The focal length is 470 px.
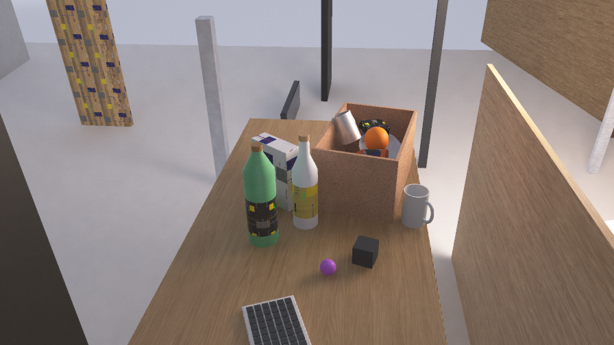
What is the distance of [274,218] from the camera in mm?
1311

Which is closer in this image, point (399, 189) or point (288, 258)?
point (288, 258)

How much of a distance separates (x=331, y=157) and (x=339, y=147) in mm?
312

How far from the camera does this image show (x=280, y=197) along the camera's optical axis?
148.7 centimetres

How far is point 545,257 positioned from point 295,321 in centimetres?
67.8

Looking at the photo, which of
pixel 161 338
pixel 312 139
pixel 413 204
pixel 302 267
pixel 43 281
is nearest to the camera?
pixel 43 281

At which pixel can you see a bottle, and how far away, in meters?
(305, 187), 1.331 meters

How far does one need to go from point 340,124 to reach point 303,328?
0.710 m

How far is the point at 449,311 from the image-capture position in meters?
2.099

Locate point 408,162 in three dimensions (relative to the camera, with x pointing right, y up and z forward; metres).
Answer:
(0.346, 0.034, 1.595)

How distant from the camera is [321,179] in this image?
1.432 meters

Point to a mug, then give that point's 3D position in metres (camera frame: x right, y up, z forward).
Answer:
(416, 206), at (0.320, -0.099, 1.365)

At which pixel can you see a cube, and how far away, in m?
[365,251], 1.235 m

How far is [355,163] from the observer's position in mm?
1363

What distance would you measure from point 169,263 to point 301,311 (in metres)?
1.456

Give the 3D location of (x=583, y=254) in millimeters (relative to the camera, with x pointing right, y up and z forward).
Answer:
(604, -180, 1020)

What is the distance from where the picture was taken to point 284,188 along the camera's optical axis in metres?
1.453

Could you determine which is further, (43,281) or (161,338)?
(161,338)

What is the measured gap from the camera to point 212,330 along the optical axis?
3.559ft

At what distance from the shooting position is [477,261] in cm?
188.5
